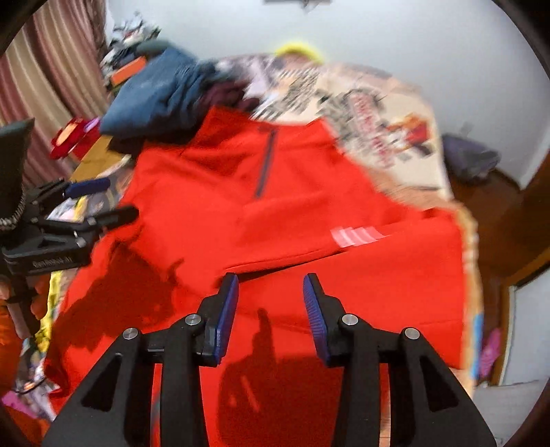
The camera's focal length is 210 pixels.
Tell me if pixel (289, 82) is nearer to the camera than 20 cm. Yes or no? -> No.
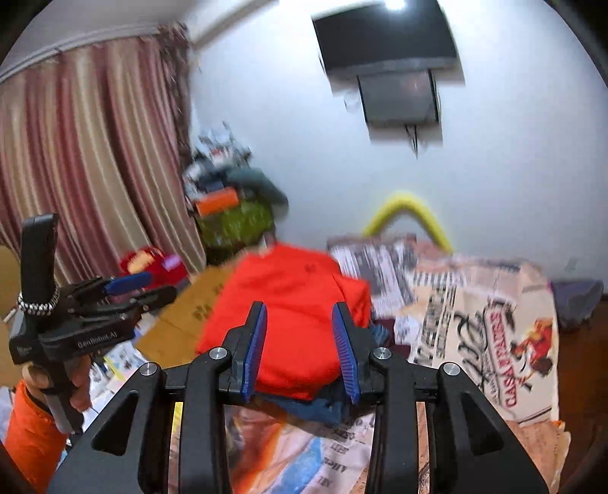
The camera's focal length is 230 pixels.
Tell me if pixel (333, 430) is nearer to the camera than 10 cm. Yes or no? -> No.
